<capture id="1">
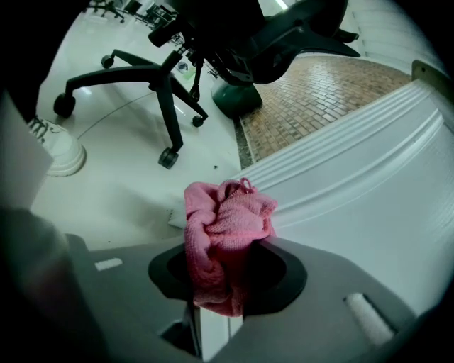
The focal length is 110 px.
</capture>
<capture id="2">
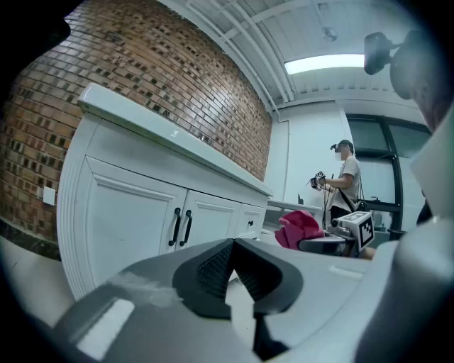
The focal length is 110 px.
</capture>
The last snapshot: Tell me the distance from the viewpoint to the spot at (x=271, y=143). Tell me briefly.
Somewhere near 1874 millimetres.
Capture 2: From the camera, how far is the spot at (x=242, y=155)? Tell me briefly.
1291 millimetres, roughly.
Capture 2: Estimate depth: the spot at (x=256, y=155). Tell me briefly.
Approximately 1563 millimetres.
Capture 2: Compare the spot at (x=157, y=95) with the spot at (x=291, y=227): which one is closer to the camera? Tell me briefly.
The spot at (x=291, y=227) is closest.
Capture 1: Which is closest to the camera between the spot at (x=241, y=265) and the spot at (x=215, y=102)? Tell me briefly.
The closer one is the spot at (x=241, y=265).
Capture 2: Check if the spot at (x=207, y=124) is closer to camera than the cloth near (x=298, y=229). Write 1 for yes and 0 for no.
0
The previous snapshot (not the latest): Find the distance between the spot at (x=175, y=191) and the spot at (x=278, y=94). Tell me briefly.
They're about 1751 millimetres apart.
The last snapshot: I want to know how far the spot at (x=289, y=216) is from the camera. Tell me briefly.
It's about 194 millimetres away.
